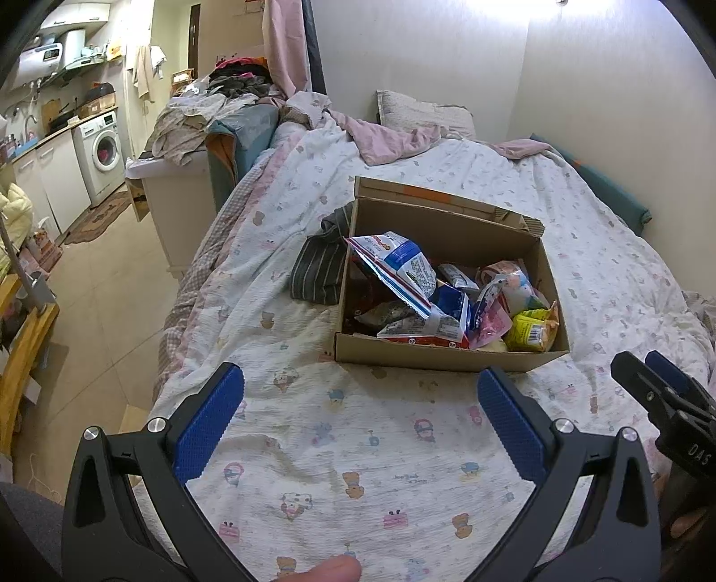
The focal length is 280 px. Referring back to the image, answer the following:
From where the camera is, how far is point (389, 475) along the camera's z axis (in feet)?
0.722

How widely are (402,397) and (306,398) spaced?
104 millimetres

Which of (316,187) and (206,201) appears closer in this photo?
(316,187)

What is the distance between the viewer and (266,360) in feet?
0.987

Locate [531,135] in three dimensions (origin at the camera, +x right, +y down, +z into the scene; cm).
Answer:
(104.0, -91.7, 123.9)

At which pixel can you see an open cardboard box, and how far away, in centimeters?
(448, 358), 27.3 centimeters

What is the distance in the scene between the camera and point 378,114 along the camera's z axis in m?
1.384

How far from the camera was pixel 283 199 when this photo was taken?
1.605 feet

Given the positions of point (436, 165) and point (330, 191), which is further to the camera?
point (436, 165)

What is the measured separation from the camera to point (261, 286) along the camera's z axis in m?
0.390

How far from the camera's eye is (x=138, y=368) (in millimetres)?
719

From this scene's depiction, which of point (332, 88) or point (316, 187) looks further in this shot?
point (332, 88)

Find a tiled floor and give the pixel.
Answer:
(90, 291)

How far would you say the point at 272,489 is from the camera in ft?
0.650

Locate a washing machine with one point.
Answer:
[105,150]

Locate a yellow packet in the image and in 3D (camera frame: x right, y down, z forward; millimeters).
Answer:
(533, 331), at (198, 51, 268)

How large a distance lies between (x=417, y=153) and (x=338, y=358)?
2.694ft

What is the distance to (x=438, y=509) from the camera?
0.631 feet

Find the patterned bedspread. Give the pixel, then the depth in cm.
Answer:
(358,470), 22.1 cm

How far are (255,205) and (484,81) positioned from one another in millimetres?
1769

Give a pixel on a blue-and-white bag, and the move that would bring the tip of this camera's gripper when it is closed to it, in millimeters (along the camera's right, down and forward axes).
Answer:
[394,264], offset (33, -56, 130)

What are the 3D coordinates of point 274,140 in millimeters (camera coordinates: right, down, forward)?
(-251, -431, 702)
